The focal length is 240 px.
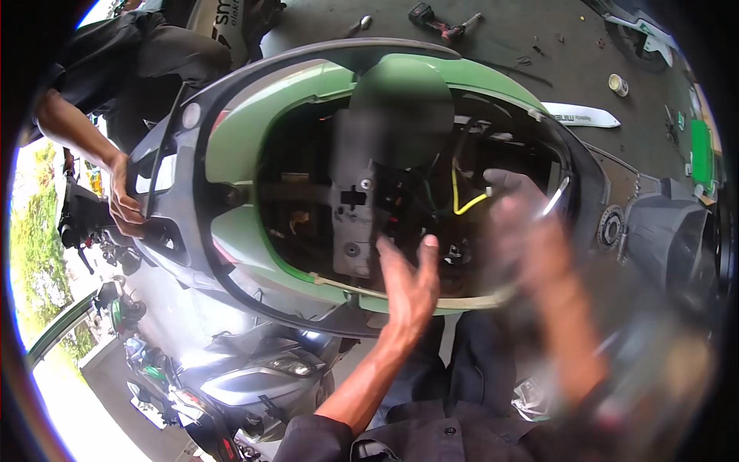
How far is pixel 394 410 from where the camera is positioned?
1.237 feet

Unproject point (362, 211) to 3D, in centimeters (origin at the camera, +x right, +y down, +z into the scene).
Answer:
(-1.2, -3.5, 28.6)

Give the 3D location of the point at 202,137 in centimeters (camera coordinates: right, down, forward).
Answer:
(-19.0, -11.5, 19.4)

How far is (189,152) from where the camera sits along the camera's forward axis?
195 millimetres

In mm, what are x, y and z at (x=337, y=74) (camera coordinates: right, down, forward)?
(-45, -210, 244)

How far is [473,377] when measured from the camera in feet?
1.386

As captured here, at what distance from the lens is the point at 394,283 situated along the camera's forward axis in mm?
275

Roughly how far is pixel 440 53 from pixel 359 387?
16.63 inches

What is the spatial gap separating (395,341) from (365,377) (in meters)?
0.065

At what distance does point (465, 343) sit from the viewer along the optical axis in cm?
55.3

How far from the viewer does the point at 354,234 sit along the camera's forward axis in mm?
299

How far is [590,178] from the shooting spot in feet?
1.052

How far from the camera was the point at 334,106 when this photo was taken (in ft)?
0.851

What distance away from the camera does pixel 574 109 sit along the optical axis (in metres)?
0.674
